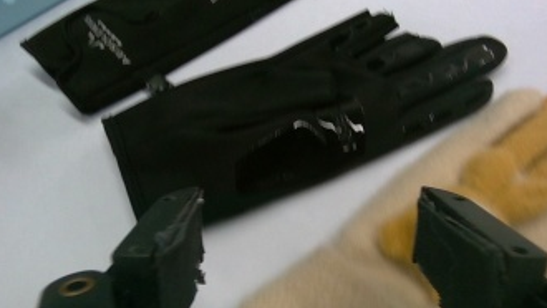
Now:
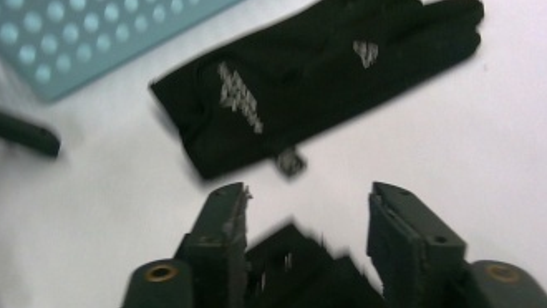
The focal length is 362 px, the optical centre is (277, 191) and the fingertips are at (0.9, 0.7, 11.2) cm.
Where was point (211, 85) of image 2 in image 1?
[79, 32]
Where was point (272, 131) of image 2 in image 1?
[140, 64]
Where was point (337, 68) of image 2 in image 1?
[189, 6]
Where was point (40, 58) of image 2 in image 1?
out of view
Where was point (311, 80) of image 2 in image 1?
[167, 18]
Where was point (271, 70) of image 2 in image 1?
[131, 14]
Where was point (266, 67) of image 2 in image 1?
[126, 12]
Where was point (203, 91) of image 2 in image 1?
[72, 38]
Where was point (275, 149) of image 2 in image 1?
[145, 78]
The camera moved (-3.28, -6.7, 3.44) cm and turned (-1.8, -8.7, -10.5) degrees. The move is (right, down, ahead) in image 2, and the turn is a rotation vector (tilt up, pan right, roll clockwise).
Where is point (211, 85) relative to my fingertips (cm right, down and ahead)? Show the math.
Same point in image 1: (79, 32)
Lens distortion: small
Without the rotation = (79, 32) rotated by (1.8, 8.7, 10.5) degrees = (174, 1)
Parallax in y = 1 − 85 = -84 px
Pixels from centre = 1 − 191 = -190 px
Depth = (focal length × move down − pixels from centre × move ahead) / parallax = (362 × (-6.7) − (-190) × 3.44) / (-84) = (-2425.4 − (-653.6)) / (-84) = -1771.8 / (-84) = 21.1 cm
Right of the camera = (x − centre x) × depth / focal length = (211 − 277) × 21.1 / 362 = -3.8 cm
Down from the camera = (y − centre y) × depth / focal length = (85 − 191) × 21.1 / 362 = -6.2 cm
From the fingertips = (right, down, depth) − fingertips = (-3.8, -6.2, 21.1) − (0.9, 0.7, 11.2) = (-4.7, -6.9, 9.9) cm
If I closed now, would that point be between the fingertips? no
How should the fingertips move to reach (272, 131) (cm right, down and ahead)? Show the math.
Same point in image 1: (140, 64)
Lens distortion: small
Without the rotation = (140, 64) rotated by (1.8, 8.7, 10.5) degrees = (224, 39)
Parallax in y = 39 − 131 = -92 px
Pixels from centre = 39 − 191 = -152 px
Depth = (focal length × move down − pixels from centre × move ahead) / parallax = (362 × (-6.7) − (-152) × 3.44) / (-92) = (-2425.4 − (-522.88)) / (-92) = -1902.52 / (-92) = 20.7 cm
Right of the camera = (x − centre x) × depth / focal length = (272 − 277) × 20.7 / 362 = -0.3 cm
Down from the camera = (y − centre y) × depth / focal length = (131 − 191) × 20.7 / 362 = -3.4 cm
From the fingertips = (right, down, depth) − fingertips = (-0.3, -3.4, 20.7) − (0.9, 0.7, 11.2) = (-1.2, -4.1, 9.5) cm
If I closed now, would that point be between the fingertips? no
